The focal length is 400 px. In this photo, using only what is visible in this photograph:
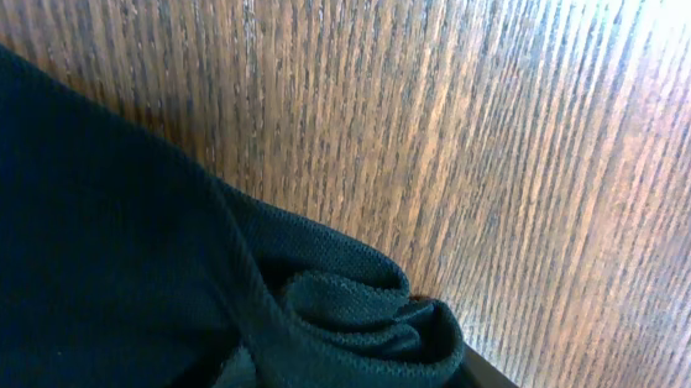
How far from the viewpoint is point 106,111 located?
7.2cm

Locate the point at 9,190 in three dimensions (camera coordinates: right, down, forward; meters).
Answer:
(-0.067, -0.001, 0.078)

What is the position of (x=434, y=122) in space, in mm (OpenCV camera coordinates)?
(17, -13, 75)

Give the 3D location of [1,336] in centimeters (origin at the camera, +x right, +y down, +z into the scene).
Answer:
(-8.1, 3.4, 9.2)

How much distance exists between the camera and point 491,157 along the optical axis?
0.256 feet

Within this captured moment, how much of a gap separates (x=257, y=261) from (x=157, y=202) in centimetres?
2.3

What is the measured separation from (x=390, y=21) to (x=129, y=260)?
0.232 feet

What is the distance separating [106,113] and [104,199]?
1.8 cm

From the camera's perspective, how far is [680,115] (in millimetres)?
75

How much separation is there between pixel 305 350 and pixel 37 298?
64 millimetres

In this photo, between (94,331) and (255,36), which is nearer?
(255,36)

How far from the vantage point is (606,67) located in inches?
2.82

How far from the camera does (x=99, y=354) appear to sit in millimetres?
94

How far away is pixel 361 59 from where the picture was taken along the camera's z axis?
0.231 feet

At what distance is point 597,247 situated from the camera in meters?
0.086

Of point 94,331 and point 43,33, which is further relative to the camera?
point 94,331

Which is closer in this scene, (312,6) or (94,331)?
(312,6)

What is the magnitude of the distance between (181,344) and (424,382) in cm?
5.5

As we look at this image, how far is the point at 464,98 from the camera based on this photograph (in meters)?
0.073

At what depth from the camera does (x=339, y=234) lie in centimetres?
8.2

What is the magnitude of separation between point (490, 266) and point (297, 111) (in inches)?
2.08
